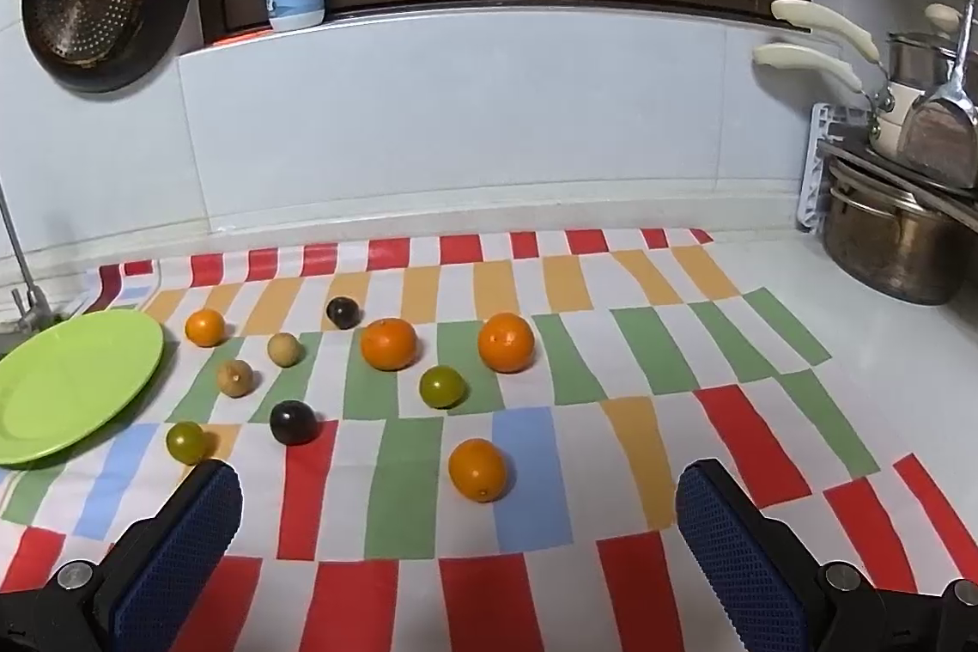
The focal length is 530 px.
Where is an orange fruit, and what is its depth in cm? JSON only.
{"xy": [505, 336], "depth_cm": 36.3}
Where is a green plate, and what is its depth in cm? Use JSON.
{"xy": [81, 371], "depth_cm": 39.1}
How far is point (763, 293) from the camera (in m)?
0.434
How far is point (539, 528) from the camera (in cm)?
25.8
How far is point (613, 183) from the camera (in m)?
0.561
